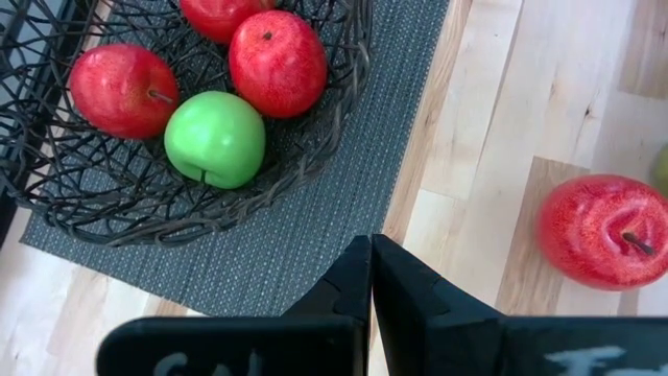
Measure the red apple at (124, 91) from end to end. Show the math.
Actual size ~ 7.9 cm
Edges: (124, 44), (124, 137)
Size in pixels = 137 - 44 = 93 px
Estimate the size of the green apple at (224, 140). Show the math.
Actual size ~ 7.5 cm
Edges: (169, 122), (263, 153)
Size in pixels = sqrt((263 - 169)**2 + (153 - 122)**2) = 99 px
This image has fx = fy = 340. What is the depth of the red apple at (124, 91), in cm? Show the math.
Distance from the camera = focal length * actual size / size in pixels = 340 * 7.9 / 93 = 28.9 cm
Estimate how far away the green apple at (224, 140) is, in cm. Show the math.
Distance from the camera = focal length * actual size / size in pixels = 340 * 7.5 / 99 = 25.8 cm
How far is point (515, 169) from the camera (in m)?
0.297
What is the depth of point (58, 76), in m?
0.356
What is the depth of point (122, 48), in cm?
28.5
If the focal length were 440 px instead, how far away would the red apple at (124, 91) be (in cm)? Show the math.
Distance from the camera = focal length * actual size / size in pixels = 440 * 7.9 / 93 = 37.4 cm
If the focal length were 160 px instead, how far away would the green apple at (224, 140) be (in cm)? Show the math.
Distance from the camera = focal length * actual size / size in pixels = 160 * 7.5 / 99 = 12.1 cm
